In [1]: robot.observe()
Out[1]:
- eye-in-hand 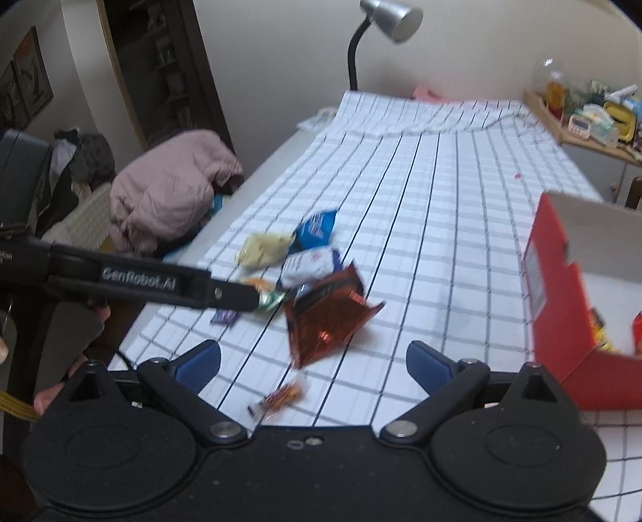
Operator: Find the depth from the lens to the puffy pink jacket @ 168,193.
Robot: Its depth is about 35.8 inches.
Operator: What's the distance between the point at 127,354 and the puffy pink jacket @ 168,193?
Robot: roughly 29.1 inches
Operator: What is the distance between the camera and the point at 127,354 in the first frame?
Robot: The camera is 13.0 inches from the point at 127,354 in the first frame.
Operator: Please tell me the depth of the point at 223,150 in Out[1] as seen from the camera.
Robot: Close to 42.4 inches.
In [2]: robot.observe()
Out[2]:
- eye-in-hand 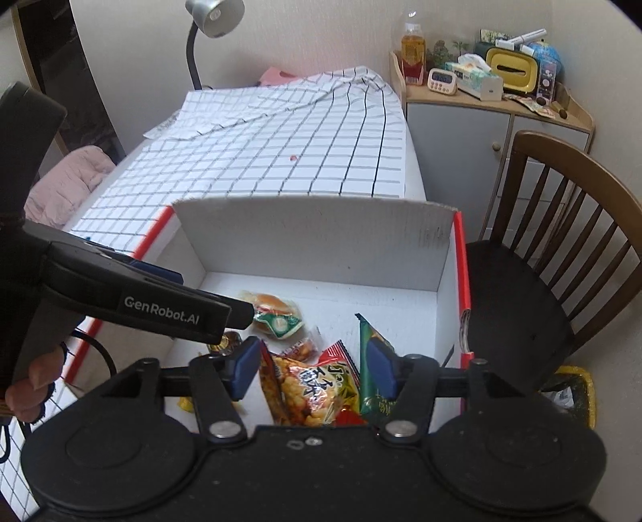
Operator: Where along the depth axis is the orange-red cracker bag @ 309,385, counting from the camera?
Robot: Estimated at 7.2 inches.
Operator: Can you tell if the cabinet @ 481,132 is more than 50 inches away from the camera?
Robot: no
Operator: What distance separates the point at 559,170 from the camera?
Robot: Around 18.4 inches.
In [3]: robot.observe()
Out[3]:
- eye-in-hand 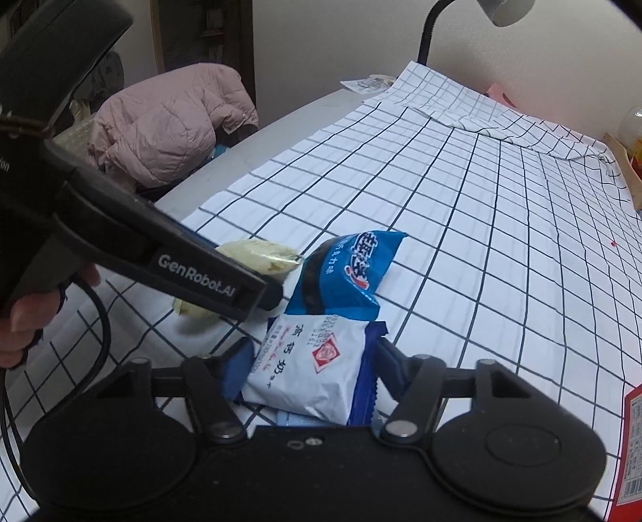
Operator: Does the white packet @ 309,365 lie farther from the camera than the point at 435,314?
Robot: no
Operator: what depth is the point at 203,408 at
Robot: The depth is 2.5 inches.
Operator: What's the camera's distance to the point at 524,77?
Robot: It's roughly 22.8 inches from the lens.
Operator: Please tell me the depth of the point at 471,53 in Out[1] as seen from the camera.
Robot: About 28.9 inches.
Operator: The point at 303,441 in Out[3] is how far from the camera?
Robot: I'd estimate 2.1 inches.
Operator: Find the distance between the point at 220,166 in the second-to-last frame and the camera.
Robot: Close to 21.5 inches.
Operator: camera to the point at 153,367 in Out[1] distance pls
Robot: It's about 3.2 inches away.
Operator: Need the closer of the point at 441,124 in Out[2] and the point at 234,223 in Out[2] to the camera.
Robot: The point at 234,223 in Out[2], by the look of it.
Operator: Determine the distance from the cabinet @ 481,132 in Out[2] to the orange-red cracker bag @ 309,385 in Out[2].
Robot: It comes to 30.1 inches.
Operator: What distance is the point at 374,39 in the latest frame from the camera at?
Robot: 27.9 inches from the camera.
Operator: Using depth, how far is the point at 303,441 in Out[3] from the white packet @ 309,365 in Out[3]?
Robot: About 3.0 inches, straight-line.
